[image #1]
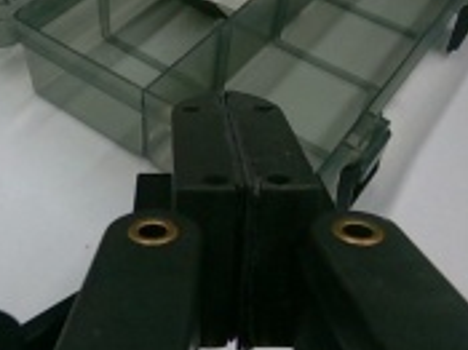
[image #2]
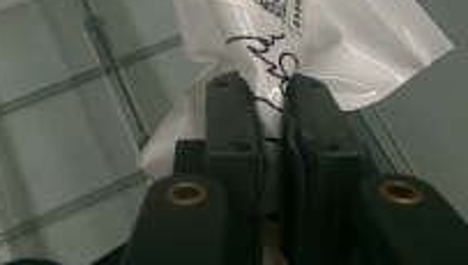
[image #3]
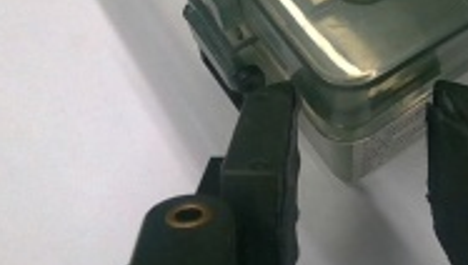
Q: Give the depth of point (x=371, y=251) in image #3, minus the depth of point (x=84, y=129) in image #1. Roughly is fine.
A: -4 inches.
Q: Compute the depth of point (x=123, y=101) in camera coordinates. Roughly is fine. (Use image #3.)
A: 6 inches.
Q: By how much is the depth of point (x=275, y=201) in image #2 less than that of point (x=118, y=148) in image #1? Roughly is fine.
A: 6 inches.
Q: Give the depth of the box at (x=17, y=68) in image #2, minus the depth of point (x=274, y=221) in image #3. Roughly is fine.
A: 5 inches.
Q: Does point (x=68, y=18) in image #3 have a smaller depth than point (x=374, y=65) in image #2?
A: No.
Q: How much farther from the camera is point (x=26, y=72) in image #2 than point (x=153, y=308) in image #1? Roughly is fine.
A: 6 inches.
